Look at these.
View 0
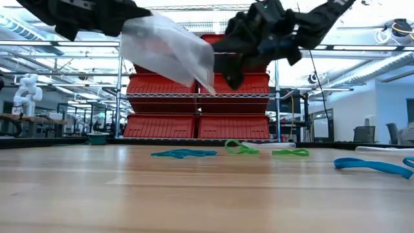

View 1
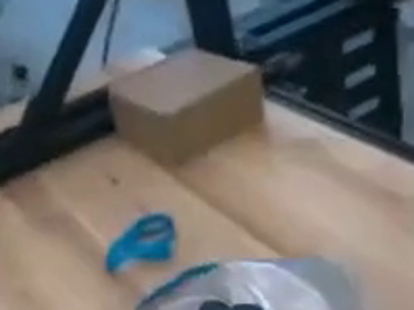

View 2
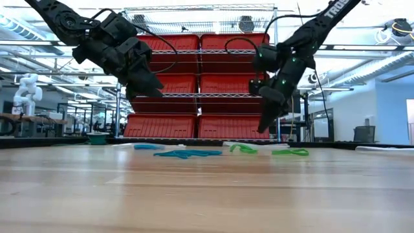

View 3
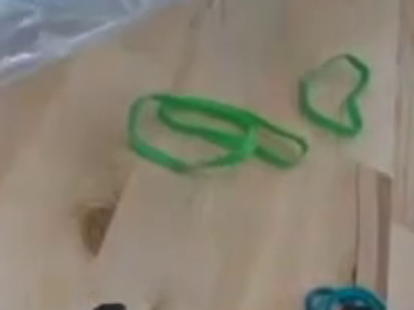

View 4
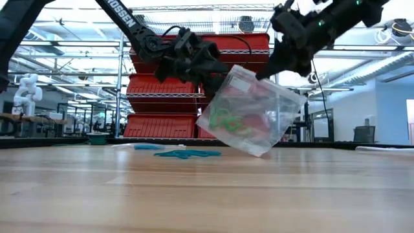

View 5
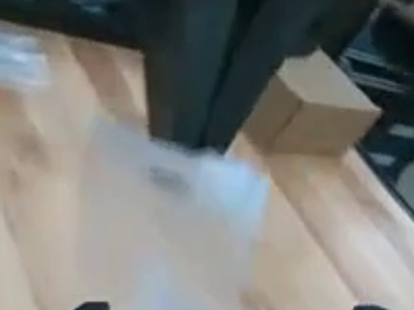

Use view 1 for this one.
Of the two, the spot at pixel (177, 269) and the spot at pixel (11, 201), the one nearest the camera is the spot at pixel (177, 269).
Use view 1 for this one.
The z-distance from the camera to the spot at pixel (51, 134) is 67 cm.
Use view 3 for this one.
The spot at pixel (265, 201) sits 32 cm from the camera.
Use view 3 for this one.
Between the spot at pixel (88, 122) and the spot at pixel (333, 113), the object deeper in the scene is the spot at pixel (333, 113).
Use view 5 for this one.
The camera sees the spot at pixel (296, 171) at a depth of 54 cm.
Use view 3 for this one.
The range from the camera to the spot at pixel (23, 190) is 27 cm.
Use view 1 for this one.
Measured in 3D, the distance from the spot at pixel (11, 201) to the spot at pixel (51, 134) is 9 cm.
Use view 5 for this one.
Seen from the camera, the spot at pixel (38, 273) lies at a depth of 32 cm.
